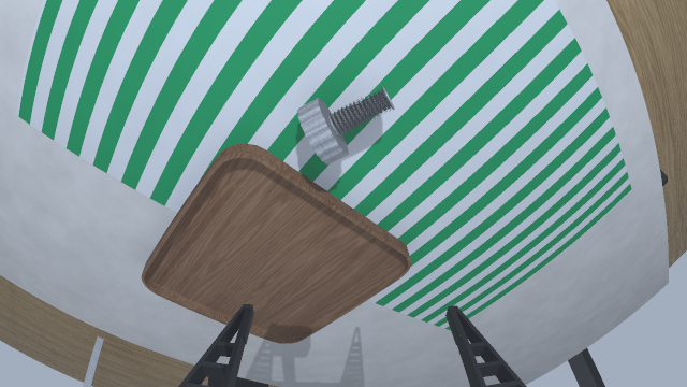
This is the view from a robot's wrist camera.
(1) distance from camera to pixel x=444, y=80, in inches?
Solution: 9.9 inches
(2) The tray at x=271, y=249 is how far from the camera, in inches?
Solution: 13.6 inches
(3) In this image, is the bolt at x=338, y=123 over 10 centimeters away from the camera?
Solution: yes
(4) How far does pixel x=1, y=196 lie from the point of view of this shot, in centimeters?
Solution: 25.7 centimeters
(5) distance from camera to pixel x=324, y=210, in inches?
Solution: 12.5 inches
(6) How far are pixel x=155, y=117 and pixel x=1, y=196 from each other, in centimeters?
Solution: 28.0 centimeters
